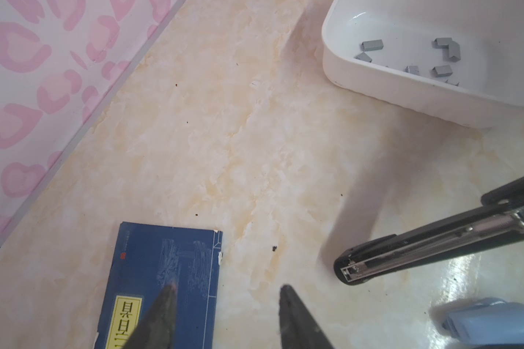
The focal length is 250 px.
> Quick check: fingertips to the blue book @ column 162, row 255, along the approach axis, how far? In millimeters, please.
roughly 158 millimetres
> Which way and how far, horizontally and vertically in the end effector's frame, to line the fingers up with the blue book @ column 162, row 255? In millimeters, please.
74 millimetres left, 146 millimetres down
